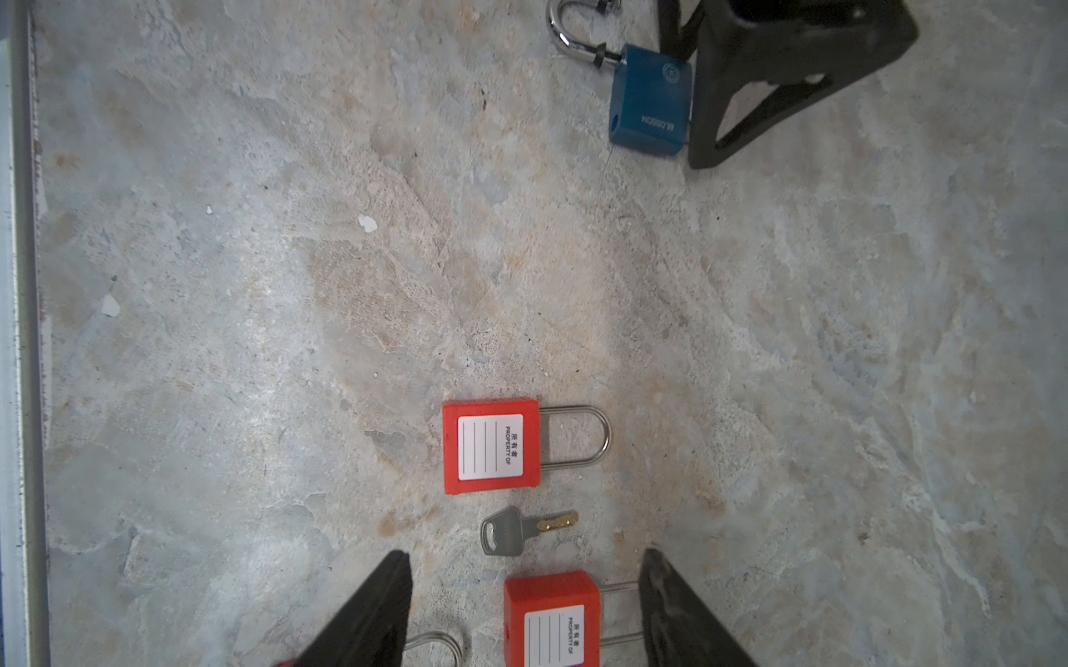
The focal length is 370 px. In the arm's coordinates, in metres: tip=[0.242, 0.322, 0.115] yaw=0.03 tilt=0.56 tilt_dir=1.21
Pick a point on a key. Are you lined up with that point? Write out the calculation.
Key: at (509, 529)
Where the gripper would land: (469, 485)
Offset right in the picture ≈ 0.023 m
Offset up in the picture ≈ -0.027 m
Picture right, in the arm's axes = (cos(yaw), sin(yaw)) = (cos(0.03), sin(0.03)) = (1.000, 0.030)
Picture up, in the arm's axes = (-sin(yaw), cos(yaw)) = (-0.030, 1.000)
Move = offset right · picture right + offset up · picture up = 0.023 · (1.000, 0.030) + (-0.027) · (-0.030, 1.000) = (0.024, -0.026) m
New position = tip + move = (0.242, 0.322) + (0.024, -0.026) = (0.266, 0.296) m
Length of the move = √(0.024² + (-0.026)²) = 0.035 m
Lined up (within 0.02 m)? 0.035 ≥ 0.02, so no
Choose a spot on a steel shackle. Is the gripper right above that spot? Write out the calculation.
Steel shackle: at (580, 49)
Where the gripper would land: (469, 485)
Offset right in the picture ≈ 0.058 m
Offset up in the picture ≈ 0.210 m
Picture right, in the arm's axes = (cos(yaw), sin(yaw)) = (cos(0.03), sin(0.03)) = (1.000, 0.030)
Picture up, in the arm's axes = (-sin(yaw), cos(yaw)) = (-0.030, 1.000)
Move = offset right · picture right + offset up · picture up = 0.058 · (1.000, 0.030) + 0.210 · (-0.030, 1.000) = (0.052, 0.212) m
New position = tip + move = (0.242, 0.322) + (0.052, 0.212) = (0.294, 0.534) m
Length of the move = √(0.052² + 0.212²) = 0.218 m
Lined up (within 0.02 m)? 0.218 ≥ 0.02, so no
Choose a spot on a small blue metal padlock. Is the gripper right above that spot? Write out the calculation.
Small blue metal padlock: at (654, 79)
Where the gripper would land: (469, 485)
Offset right in the picture ≈ 0.093 m
Offset up in the picture ≈ 0.190 m
Picture right, in the arm's axes = (cos(yaw), sin(yaw)) = (cos(0.03), sin(0.03)) = (1.000, 0.030)
Picture up, in the arm's axes = (-sin(yaw), cos(yaw)) = (-0.030, 1.000)
Move = offset right · picture right + offset up · picture up = 0.093 · (1.000, 0.030) + 0.190 · (-0.030, 1.000) = (0.087, 0.193) m
New position = tip + move = (0.242, 0.322) + (0.087, 0.193) = (0.329, 0.515) m
Length of the move = √(0.087² + 0.193²) = 0.212 m
Lined up (within 0.02 m)? 0.212 ≥ 0.02, so no
